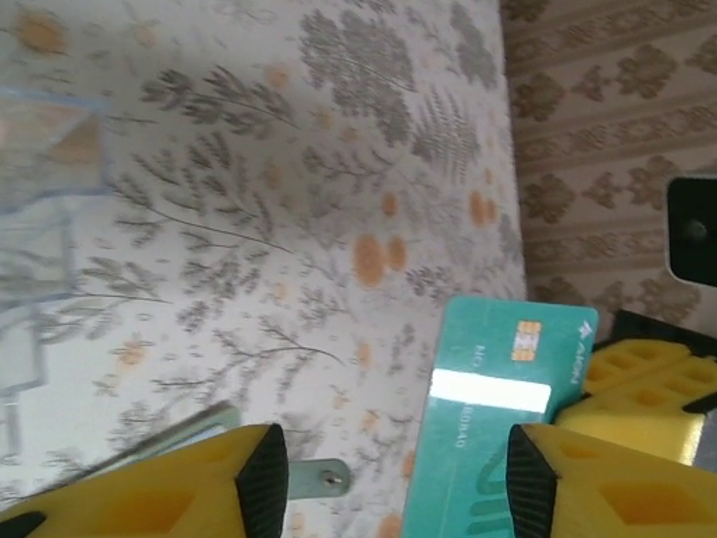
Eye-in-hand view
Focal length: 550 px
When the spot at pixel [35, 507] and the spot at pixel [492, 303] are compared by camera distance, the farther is the spot at pixel [492, 303].
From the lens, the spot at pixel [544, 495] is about 7.4 cm away.
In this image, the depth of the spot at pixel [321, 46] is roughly 37.0 cm.
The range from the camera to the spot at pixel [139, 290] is 24.9 cm.
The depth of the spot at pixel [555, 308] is 14.5 cm.
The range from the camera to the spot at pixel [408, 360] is 43.4 cm.
